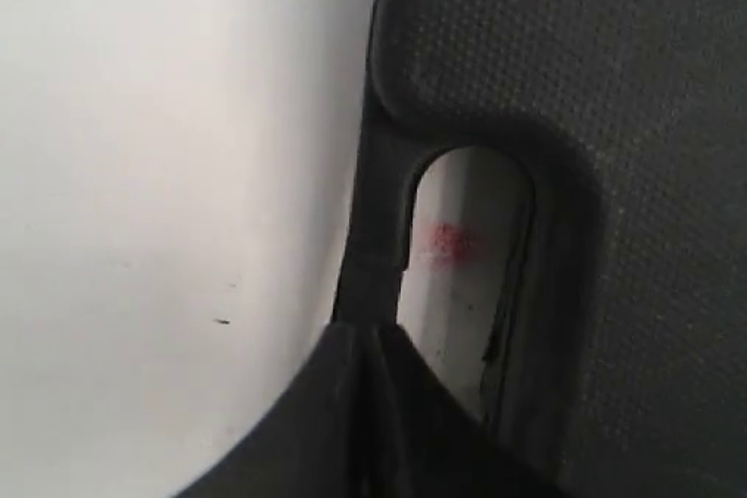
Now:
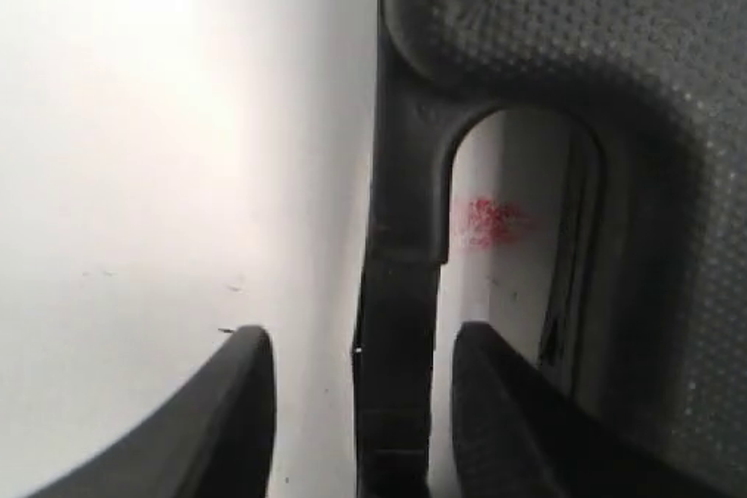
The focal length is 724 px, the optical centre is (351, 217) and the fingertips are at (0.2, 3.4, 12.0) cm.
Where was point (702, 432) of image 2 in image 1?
[594, 415]
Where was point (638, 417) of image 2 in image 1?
[547, 401]
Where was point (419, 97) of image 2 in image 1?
[392, 134]
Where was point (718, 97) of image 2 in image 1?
[612, 150]
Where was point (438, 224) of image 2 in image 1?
[401, 237]
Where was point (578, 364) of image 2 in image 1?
[507, 360]
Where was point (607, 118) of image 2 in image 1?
[532, 160]
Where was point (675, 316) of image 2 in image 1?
[576, 320]
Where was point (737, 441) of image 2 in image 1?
[621, 424]
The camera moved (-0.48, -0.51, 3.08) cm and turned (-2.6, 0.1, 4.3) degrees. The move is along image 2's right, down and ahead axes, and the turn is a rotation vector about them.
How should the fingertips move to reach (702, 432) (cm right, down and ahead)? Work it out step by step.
Match in image 1: (594, 415)
Lens distortion: small
Without the rotation = (594, 415) rotated by (2.6, -0.1, -4.3) degrees = (603, 362)
Parallax in x = 603 - 702 = -99 px
Pixels from centre = 603 - 351 = 252 px
Depth = (focal length * move right - pixels from centre * move ahead) / parallax = (724 * (-0.48) - 252 * 3.08) / (-99) = (-347.52 - 776.16) / (-99) = -1123.68 / (-99) = 11.4 cm
Right of the camera = (x - centre x) * depth / focal length = (702 - 351) * 11.4 / 724 = 5.5 cm
Down from the camera = (y - centre y) * depth / focal length = (432 - 217) * 11.4 / 724 = 3.4 cm
Offset = (right, down, depth) - fingertips = (5.5, 3.4, 11.4) - (0.2, 3.4, 12.0) = (5.3, 0.0, -0.6) cm
Between the fingers? no
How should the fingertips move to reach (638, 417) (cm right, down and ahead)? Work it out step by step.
Match in image 1: (547, 401)
Lens distortion: small
Without the rotation = (547, 401) rotated by (2.6, -0.1, -4.3) degrees = (556, 351)
Parallax in x = 556 - 638 = -82 px
Pixels from centre = 556 - 351 = 205 px
Depth = (focal length * move right - pixels from centre * move ahead) / parallax = (724 * (-0.48) - 205 * 3.08) / (-82) = (-347.52 - 631.4) / (-82) = -978.92 / (-82) = 11.9 cm
Right of the camera = (x - centre x) * depth / focal length = (638 - 351) * 11.9 / 724 = 4.7 cm
Down from the camera = (y - centre y) * depth / focal length = (417 - 217) * 11.9 / 724 = 3.3 cm
Offset = (right, down, depth) - fingertips = (4.7, 3.3, 11.9) - (0.2, 3.4, 12.0) = (4.5, -0.1, -0.1) cm
Between the fingers? maybe
